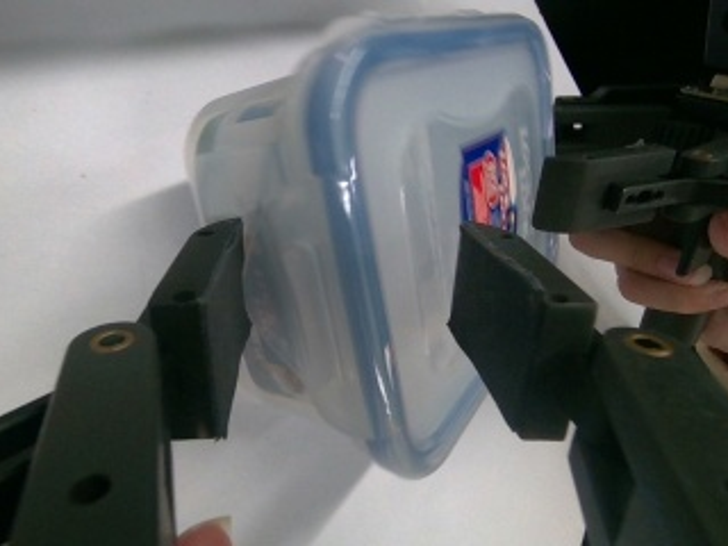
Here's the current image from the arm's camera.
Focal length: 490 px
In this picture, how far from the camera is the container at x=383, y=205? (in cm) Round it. 10
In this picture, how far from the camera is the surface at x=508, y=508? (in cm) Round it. 20
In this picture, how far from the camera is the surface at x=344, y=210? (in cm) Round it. 9
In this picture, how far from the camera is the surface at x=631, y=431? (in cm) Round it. 6
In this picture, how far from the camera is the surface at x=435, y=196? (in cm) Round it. 12
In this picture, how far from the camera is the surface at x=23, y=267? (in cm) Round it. 10
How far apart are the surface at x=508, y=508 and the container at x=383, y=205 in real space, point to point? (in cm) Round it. 16
